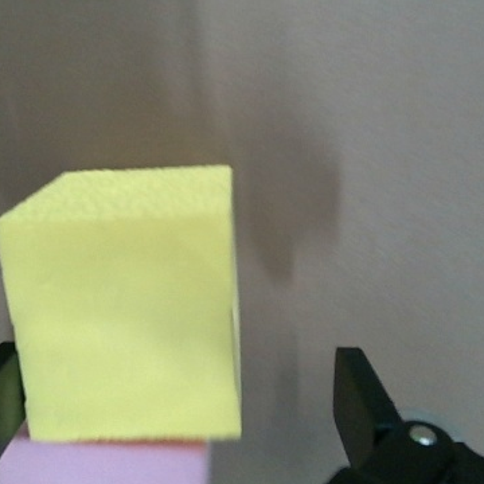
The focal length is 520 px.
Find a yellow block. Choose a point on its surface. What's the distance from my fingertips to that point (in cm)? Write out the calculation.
Where the fingertips would meet: at (182, 373), depth: about 16.4 cm
Yellow block: at (117, 258), depth: about 12.4 cm
Ahead = object depth - fingertip depth = 12.4 - 16.4 = -4.0 cm
Right of the fingertips: about -1.3 cm
Down from the fingertips: about -4.3 cm
Total distance = sqrt(ahead^2 + right^2 + down^2) = sqrt((-4.0)^2 + (-1.3)^2 + (-4.3)^2) = 6.0 cm
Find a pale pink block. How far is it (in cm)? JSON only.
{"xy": [32, 467], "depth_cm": 14.1}
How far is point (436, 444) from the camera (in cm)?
10.2
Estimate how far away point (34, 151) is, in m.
0.187
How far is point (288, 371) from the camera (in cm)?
19.8
